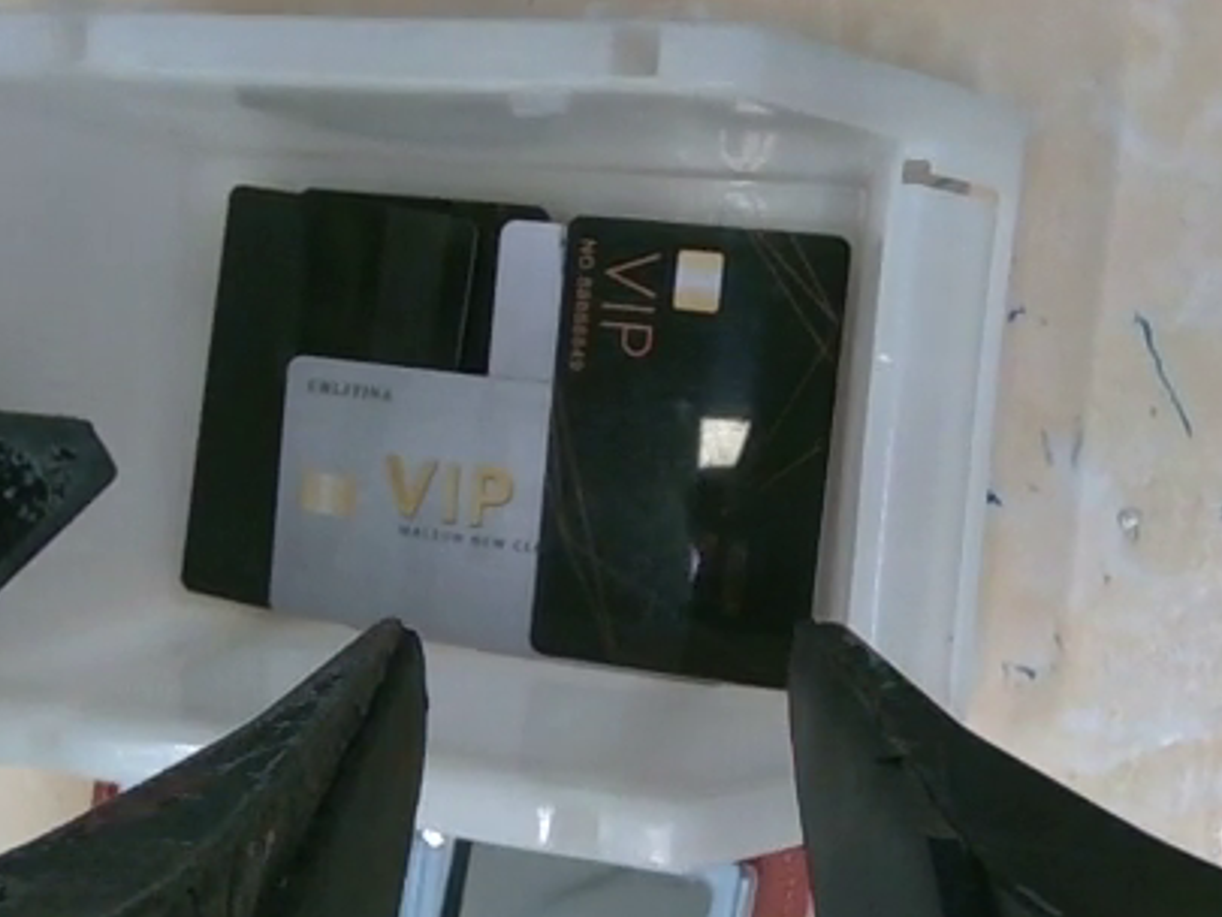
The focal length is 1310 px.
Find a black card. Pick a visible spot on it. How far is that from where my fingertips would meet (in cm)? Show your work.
Where the fingertips would meet: at (611, 644), depth ≈ 14.9 cm
Black card: at (704, 306), depth ≈ 24.5 cm
Ahead = object depth - fingertip depth = 24.5 - 14.9 = 9.6 cm
Right of the fingertips ≈ 1.5 cm
Down from the fingertips ≈ -5.0 cm
Distance = sqrt(ahead^2 + right^2 + down^2) = sqrt(9.6^2 + 1.5^2 + (-5.0)^2) = 10.9 cm
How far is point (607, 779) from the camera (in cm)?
19.9
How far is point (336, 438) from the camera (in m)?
0.26
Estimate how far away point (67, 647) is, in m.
0.24
